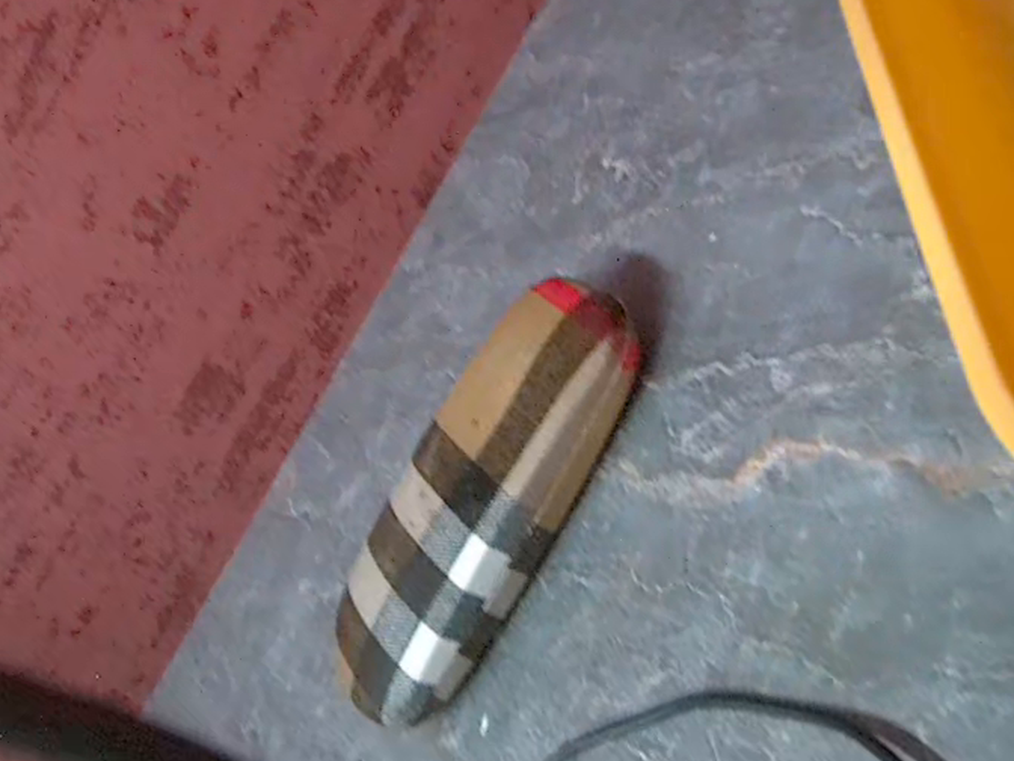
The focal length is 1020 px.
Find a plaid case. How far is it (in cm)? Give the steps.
Pixel: (518, 431)
Endpoints: (363, 711), (596, 291)
Apparent size = √((596 − 363)² + (711 − 291)²) = 480 px
Physical size ≈ 15.5 cm
Distance = focal length × physical size / apparent size = 1020 × 15.5 / 480 = 32.9 cm
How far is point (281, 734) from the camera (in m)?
0.436
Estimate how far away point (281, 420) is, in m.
0.622
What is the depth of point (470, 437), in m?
0.356
